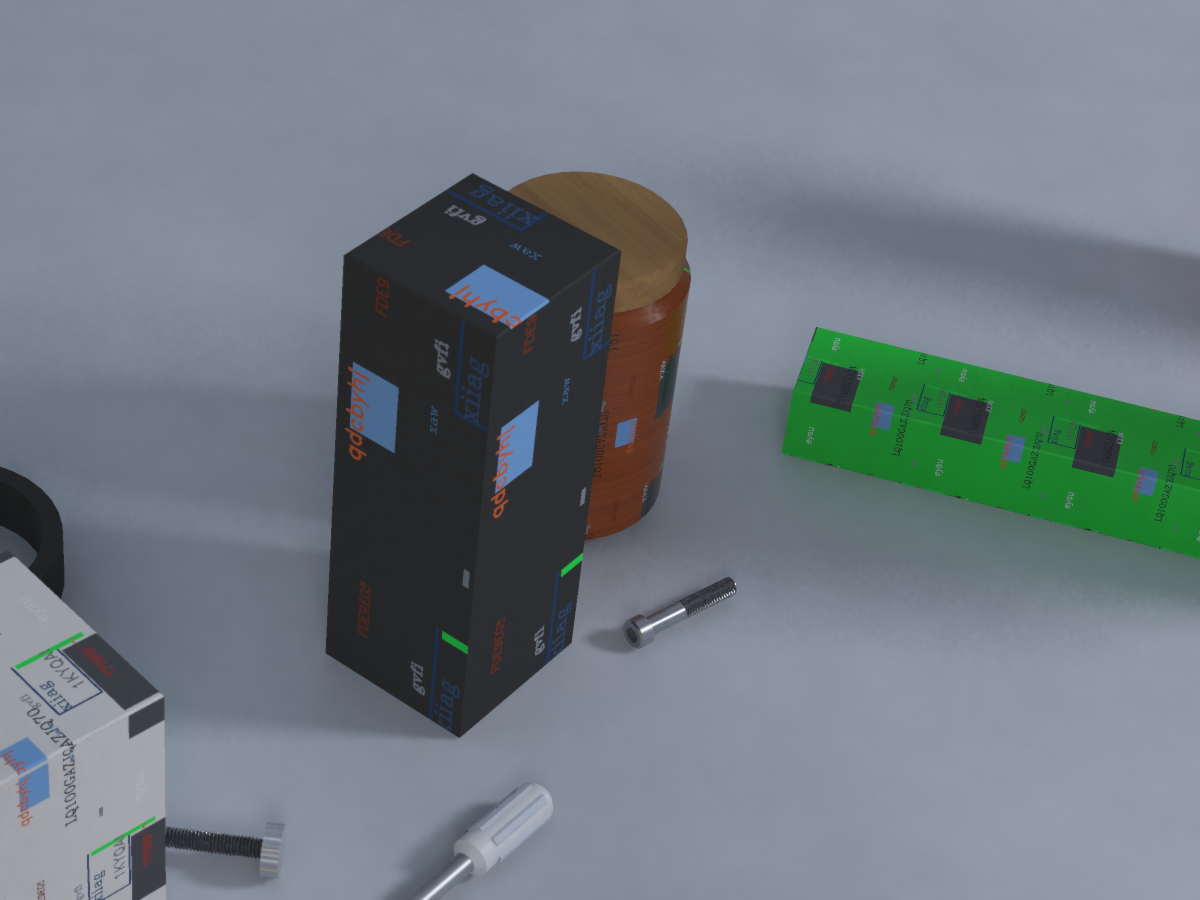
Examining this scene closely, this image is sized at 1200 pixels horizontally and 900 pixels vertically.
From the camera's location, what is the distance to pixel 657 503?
112.6 cm

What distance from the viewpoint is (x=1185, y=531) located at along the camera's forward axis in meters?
1.12

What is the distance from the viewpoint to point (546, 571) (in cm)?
100.6

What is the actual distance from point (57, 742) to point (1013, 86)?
0.76 meters

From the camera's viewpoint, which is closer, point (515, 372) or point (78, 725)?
point (78, 725)

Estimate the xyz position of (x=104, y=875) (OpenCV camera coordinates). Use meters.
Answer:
(-0.160, 0.137, 0.868)

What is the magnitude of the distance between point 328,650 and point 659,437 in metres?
0.16

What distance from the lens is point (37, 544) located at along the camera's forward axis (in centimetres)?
106.2

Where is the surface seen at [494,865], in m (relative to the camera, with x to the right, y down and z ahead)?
(-0.038, 0.149, 0.966)

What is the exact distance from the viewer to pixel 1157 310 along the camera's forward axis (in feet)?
4.16

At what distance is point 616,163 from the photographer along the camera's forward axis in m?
1.32

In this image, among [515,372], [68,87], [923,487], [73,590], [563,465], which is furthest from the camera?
[68,87]

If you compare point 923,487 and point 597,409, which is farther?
point 923,487

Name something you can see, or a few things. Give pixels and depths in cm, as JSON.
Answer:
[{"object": "bolt", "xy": [235, 845], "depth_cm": 94.6}]

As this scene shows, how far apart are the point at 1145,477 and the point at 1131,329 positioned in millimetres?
156

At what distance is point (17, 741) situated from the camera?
0.82m

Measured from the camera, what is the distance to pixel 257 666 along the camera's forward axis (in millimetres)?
1030

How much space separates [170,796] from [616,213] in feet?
0.93
